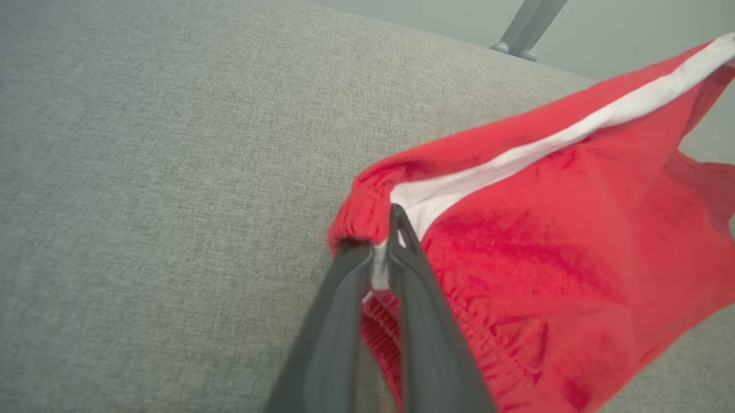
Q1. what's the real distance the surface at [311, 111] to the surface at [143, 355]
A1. Roughly 0.142 meters.

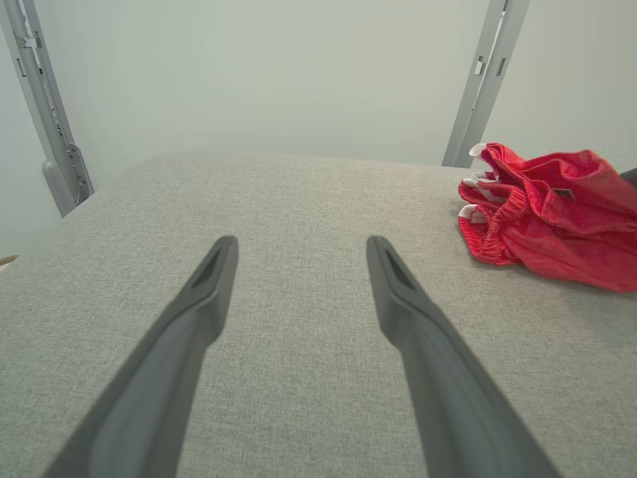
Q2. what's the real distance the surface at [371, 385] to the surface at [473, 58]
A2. Roughly 0.736 meters.

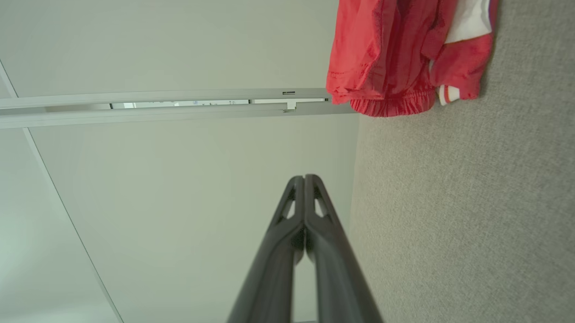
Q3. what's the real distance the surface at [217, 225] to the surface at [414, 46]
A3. Roughly 0.857 meters.

